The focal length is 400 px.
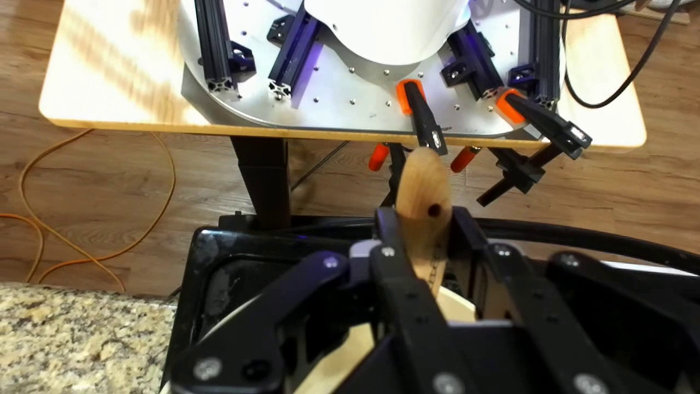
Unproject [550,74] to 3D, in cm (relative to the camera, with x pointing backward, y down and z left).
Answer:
(-46.2, -14.2, -22.8)

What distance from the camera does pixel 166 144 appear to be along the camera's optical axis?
133.3 centimetres

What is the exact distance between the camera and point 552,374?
0.073m

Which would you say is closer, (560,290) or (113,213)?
(560,290)

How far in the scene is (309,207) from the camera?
52.92 inches

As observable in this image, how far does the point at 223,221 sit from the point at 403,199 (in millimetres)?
1119

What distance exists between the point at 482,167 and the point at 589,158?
1.547ft

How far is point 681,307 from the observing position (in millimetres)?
100

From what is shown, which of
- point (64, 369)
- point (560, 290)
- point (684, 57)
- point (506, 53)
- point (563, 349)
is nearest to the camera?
point (563, 349)

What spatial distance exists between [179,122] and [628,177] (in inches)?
68.23

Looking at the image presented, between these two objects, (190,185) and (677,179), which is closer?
(190,185)

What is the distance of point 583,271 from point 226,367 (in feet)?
0.322

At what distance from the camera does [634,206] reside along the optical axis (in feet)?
5.091

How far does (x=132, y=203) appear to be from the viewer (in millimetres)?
1257

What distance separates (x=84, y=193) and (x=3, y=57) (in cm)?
58.6

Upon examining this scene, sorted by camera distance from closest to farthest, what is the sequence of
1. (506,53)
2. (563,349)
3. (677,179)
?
(563,349) < (506,53) < (677,179)

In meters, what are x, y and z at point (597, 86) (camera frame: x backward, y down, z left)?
(-0.509, -0.141, -0.311)

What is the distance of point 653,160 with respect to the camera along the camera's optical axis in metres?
1.633

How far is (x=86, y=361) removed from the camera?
36.2cm

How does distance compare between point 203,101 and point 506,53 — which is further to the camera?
point 506,53

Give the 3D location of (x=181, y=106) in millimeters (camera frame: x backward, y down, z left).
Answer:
(-418, -95, 178)

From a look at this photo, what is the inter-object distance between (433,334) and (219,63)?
38.7 centimetres

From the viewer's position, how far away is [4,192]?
121.3 cm
